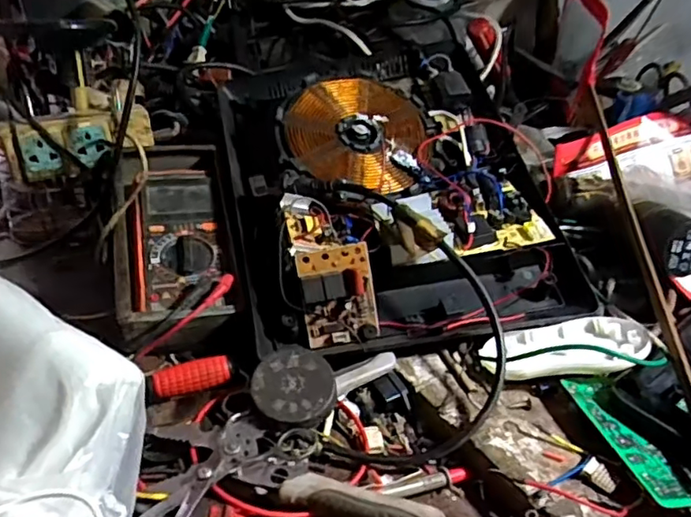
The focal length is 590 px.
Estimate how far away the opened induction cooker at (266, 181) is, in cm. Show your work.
Edge pixels: (246, 256), (575, 259)
Physical span ≈ 31.2 cm
Span in the image = √((575 - 246)² + (259 - 256)²) = 329 px
Distance from the camera = focal length · physical span / span in the image = 590 · 31.2 / 329 = 56.0 cm
